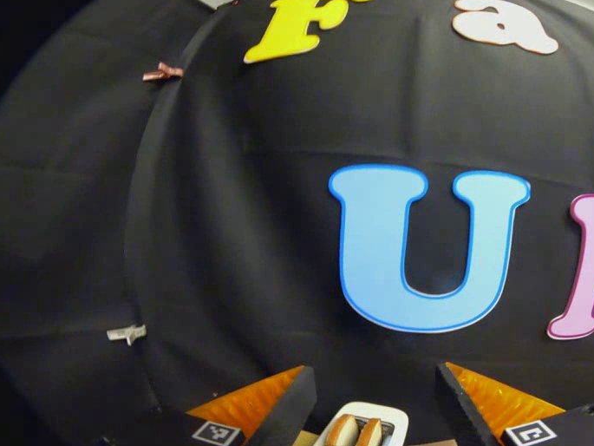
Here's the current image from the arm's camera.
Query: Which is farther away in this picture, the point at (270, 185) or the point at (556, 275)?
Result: point at (270, 185)
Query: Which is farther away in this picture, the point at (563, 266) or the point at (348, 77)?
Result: point at (348, 77)
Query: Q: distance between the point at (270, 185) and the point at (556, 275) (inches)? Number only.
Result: 20.9
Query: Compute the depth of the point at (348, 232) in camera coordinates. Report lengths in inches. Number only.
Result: 17.5
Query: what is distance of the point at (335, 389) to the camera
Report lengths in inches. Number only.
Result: 17.6
